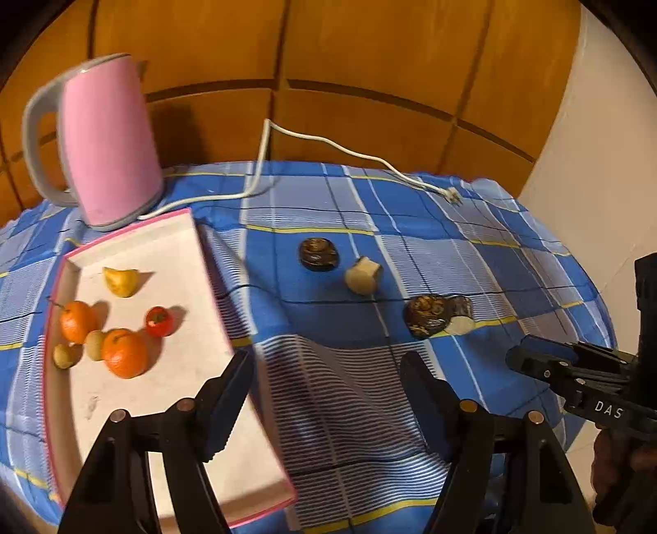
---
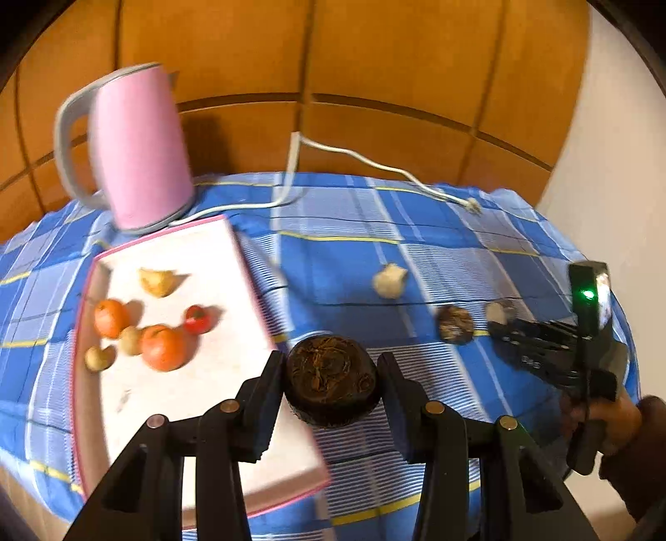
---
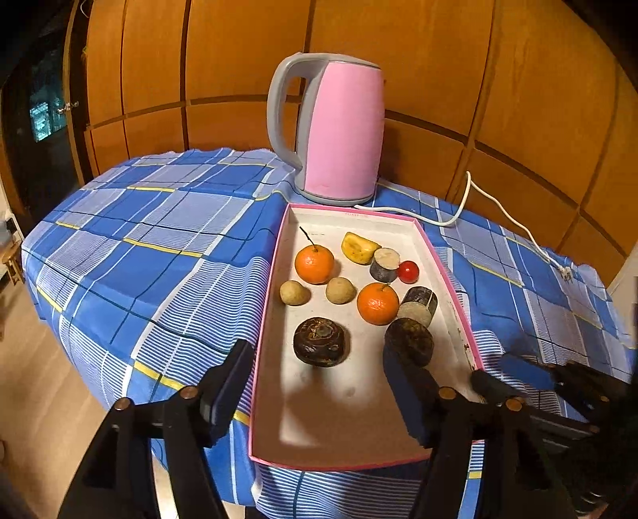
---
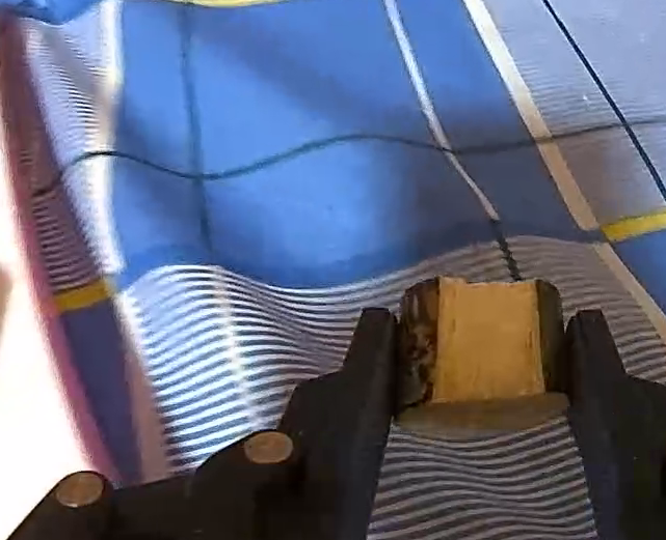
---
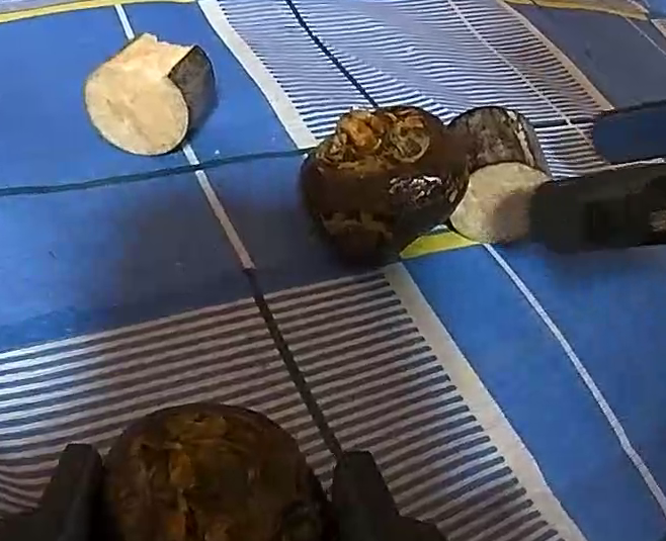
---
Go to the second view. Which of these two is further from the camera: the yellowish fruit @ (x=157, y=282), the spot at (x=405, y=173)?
the spot at (x=405, y=173)

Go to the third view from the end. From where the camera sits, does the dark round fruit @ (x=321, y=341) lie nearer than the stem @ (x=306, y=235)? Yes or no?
yes

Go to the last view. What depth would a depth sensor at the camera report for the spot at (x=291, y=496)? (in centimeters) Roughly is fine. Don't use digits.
ten centimetres

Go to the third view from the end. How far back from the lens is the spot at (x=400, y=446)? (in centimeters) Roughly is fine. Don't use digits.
fifteen centimetres

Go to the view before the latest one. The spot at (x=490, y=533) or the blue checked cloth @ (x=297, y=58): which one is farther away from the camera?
the blue checked cloth @ (x=297, y=58)

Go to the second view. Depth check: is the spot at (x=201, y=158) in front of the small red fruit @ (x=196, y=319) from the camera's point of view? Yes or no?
no

